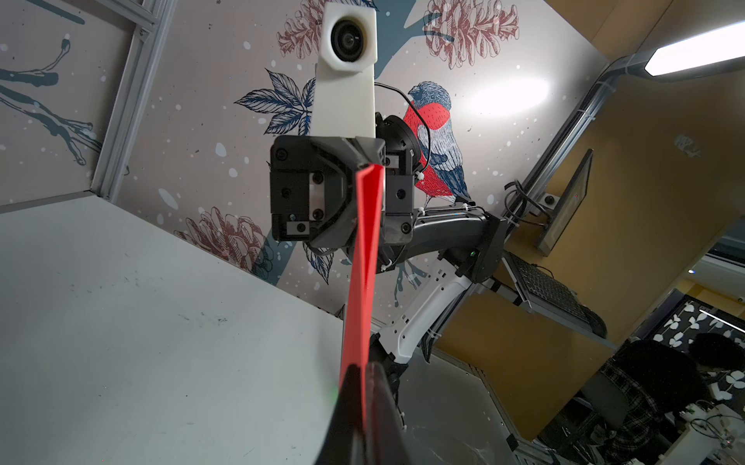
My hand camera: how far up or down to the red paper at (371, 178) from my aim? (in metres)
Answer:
Approximately 0.064 m up.
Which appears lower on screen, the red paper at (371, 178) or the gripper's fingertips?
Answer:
In the camera image, the gripper's fingertips appear lower than the red paper at (371, 178).
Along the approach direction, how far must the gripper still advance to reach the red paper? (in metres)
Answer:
0.018 m forward.
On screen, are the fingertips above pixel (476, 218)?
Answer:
No.
